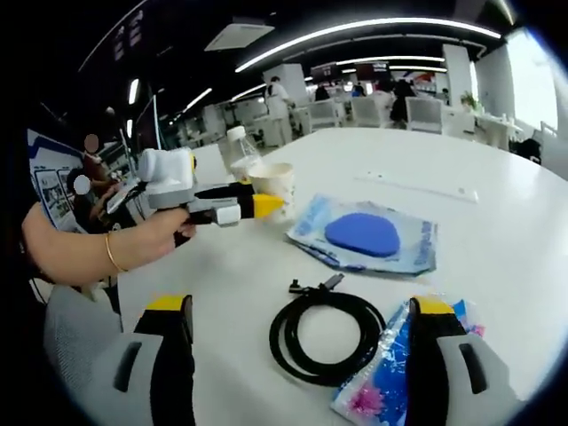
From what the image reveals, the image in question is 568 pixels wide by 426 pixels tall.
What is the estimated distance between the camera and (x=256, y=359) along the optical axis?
5.87 inches

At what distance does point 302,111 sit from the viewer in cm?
318.2

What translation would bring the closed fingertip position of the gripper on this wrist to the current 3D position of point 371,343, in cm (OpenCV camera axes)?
(5.8, 6.2, 0.6)

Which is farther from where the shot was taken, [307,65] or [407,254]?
[307,65]

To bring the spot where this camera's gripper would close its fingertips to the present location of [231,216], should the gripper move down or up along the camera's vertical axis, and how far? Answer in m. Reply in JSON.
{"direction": "up", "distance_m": 0.054}

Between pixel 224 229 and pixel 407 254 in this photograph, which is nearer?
pixel 407 254

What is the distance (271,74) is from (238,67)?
3.317 feet

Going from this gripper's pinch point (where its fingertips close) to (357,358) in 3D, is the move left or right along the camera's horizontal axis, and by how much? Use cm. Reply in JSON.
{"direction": "right", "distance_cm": 4.3}

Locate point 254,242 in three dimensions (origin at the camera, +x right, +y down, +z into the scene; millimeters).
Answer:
(-71, 45, 309)

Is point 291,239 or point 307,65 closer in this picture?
point 291,239

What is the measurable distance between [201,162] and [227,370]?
1994 millimetres

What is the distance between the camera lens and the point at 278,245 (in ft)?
0.953

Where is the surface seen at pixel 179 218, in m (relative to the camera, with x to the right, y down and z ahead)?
(-0.140, 0.003, 0.195)

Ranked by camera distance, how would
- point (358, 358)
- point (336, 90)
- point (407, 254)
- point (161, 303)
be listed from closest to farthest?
1. point (161, 303)
2. point (358, 358)
3. point (407, 254)
4. point (336, 90)

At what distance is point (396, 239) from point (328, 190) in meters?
0.203

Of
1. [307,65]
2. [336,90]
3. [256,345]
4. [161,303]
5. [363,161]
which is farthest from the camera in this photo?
[307,65]

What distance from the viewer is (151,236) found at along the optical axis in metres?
0.172

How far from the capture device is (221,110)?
15.507 ft

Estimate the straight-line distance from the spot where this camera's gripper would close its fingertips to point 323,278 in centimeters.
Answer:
10.0

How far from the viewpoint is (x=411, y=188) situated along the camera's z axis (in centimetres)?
33.5

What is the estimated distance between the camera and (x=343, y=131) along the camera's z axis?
862 mm

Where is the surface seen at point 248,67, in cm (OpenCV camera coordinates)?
(-144.8, -453.4, 428.6)

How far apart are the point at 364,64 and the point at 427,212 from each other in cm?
331.8

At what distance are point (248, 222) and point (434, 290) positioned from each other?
333 millimetres

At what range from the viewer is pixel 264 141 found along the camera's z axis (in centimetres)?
424.5

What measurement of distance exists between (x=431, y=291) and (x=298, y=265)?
0.176 metres

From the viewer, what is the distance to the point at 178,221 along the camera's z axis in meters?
0.195
